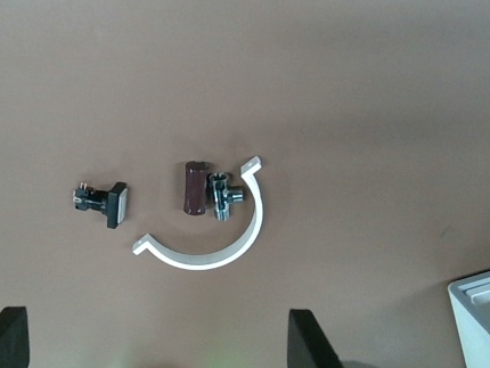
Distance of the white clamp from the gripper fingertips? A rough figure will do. About 16 inches
